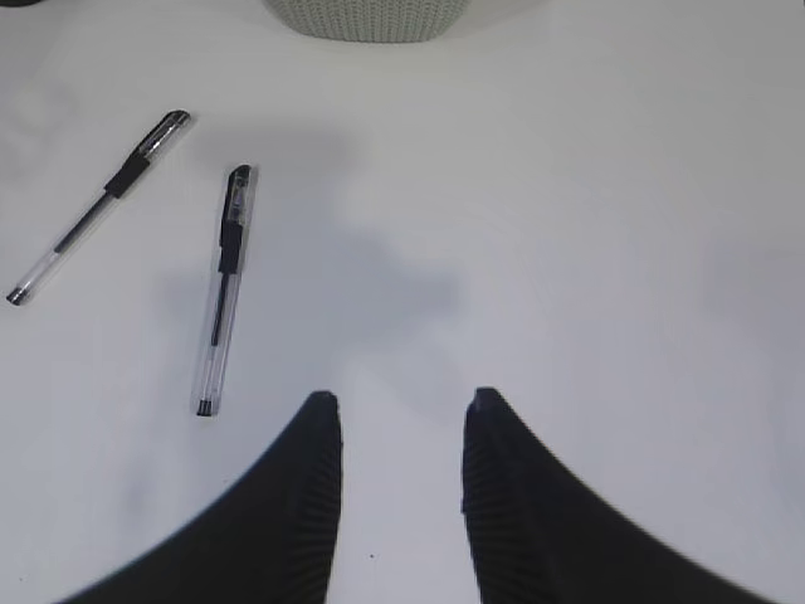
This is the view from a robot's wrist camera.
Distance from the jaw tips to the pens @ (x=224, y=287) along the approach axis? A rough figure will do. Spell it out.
two hundred thirty-two millimetres

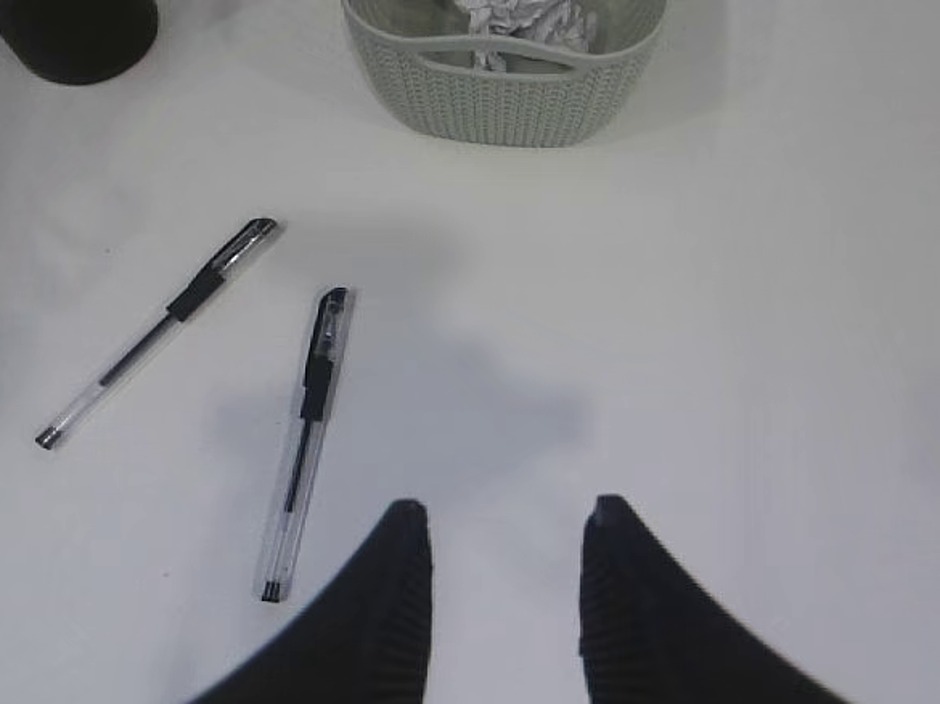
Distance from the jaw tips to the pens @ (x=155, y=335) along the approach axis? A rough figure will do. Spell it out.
two hundred fifty-nine millimetres

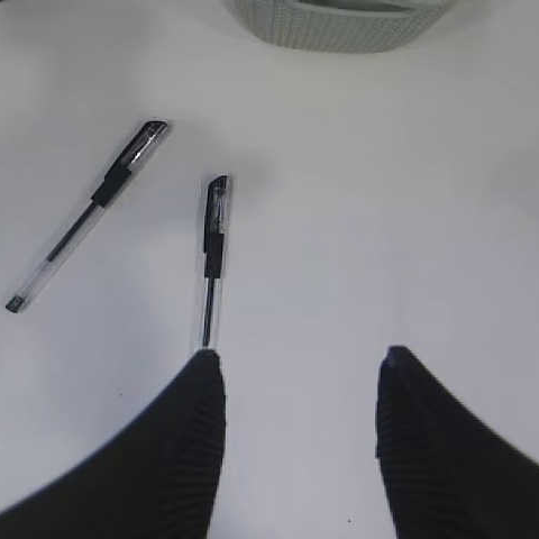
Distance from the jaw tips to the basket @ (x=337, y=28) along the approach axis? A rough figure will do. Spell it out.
two hundred fifty-seven millimetres

